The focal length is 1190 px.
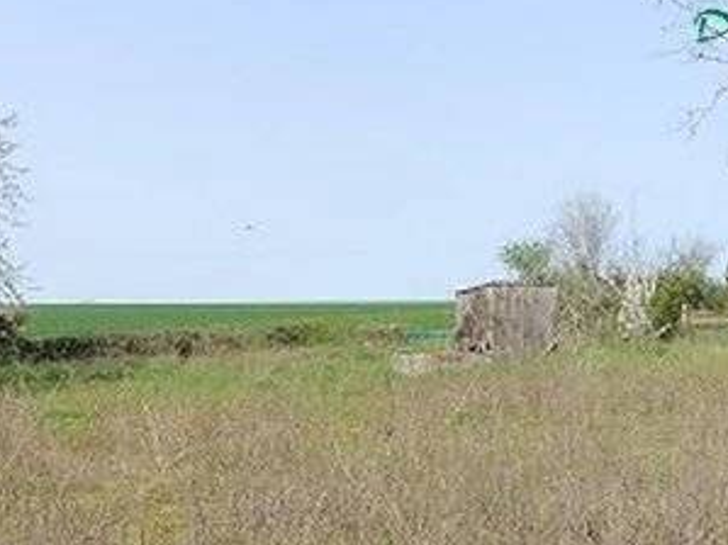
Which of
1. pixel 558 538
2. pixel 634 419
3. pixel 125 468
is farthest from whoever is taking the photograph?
pixel 634 419

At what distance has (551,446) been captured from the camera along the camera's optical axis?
26.4ft

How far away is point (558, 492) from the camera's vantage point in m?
6.25

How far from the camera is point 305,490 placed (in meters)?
6.46

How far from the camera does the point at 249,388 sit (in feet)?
43.4

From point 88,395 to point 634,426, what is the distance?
6.45 meters

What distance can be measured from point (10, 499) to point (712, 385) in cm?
753

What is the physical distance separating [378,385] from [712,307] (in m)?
18.0

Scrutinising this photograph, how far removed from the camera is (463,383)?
12381 millimetres

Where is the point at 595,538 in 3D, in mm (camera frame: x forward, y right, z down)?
(5642, 1103, 1272)

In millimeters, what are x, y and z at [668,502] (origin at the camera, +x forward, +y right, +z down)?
(5928, 1518, 1150)

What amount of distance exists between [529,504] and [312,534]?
1.20m

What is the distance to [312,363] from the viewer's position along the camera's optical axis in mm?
16049

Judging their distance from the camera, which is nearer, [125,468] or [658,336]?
[125,468]

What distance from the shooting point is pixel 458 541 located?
543 cm

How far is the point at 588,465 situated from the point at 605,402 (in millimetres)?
3583

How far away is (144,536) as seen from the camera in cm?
610

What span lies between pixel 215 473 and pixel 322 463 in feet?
2.28

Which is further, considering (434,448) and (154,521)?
(434,448)

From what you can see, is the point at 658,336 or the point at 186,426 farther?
the point at 658,336

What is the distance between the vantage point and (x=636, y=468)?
719cm

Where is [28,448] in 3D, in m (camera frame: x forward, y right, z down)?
(8.21, -2.35, 1.23)

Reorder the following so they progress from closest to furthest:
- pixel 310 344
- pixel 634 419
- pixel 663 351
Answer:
pixel 634 419
pixel 663 351
pixel 310 344
